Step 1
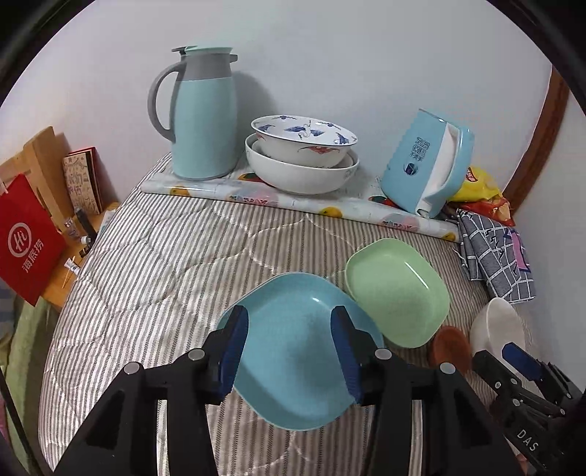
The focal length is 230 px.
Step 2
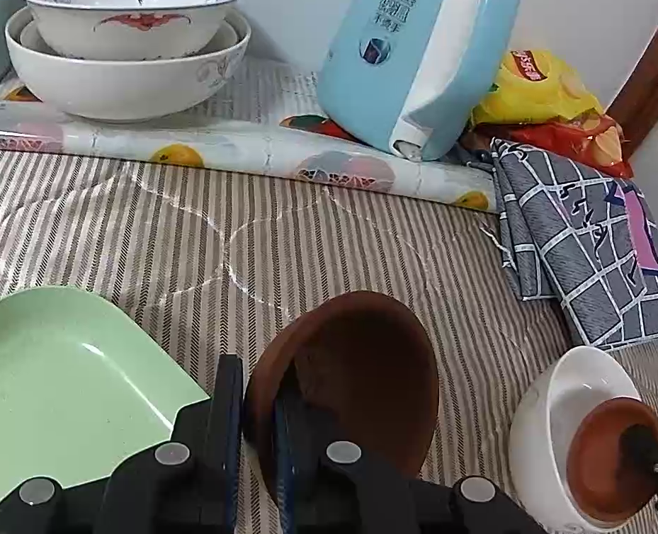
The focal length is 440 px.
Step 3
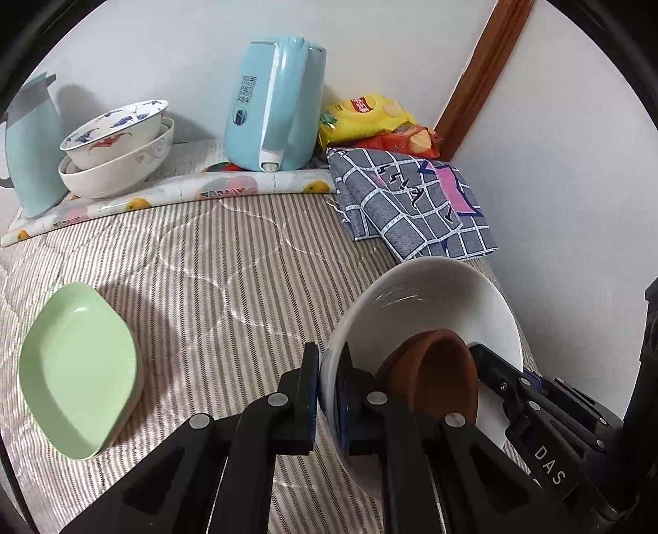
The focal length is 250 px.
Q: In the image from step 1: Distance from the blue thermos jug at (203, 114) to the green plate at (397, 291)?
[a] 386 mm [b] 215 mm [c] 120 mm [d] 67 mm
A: a
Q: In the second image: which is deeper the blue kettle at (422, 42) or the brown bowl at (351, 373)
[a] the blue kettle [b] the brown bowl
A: a
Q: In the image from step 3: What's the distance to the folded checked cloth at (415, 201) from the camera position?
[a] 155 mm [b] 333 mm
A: b
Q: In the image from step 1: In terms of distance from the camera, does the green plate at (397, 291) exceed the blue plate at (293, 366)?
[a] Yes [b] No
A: a
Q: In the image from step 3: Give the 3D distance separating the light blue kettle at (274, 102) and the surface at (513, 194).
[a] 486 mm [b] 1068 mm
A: a
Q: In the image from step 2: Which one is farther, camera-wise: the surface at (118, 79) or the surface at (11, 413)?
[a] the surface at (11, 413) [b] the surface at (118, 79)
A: b
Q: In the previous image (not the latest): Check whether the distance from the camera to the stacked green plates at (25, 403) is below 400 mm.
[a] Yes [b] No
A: a
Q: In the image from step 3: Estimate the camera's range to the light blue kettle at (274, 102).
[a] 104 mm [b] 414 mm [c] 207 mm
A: c
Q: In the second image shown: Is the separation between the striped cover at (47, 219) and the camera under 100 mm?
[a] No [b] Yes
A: a
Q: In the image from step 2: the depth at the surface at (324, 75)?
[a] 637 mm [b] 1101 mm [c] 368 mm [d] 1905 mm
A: c
